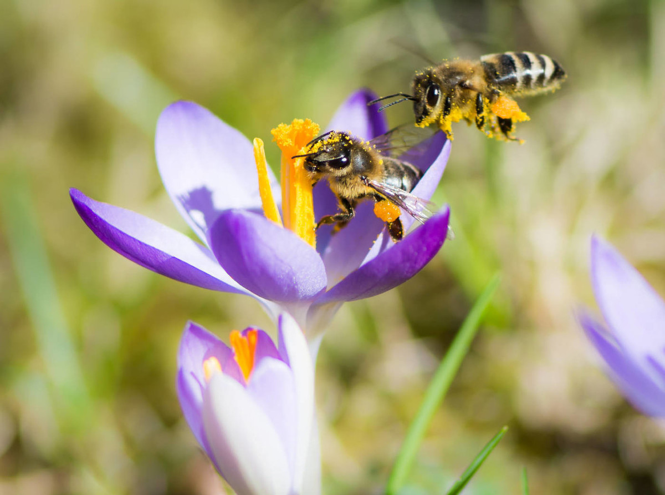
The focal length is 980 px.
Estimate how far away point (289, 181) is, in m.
0.082
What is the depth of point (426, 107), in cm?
8.7
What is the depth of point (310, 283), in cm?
7.0
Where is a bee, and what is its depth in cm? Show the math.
Location: (481, 91)
Endpoints: (369, 103), (564, 75)
Size in pixels = √((564 - 369)² + (103 - 75)²) = 197 px
True size ≈ 1.8 cm
Distance from the camera = focal length · true size / size in pixels = 980 · 1.8 / 197 = 9.0 cm
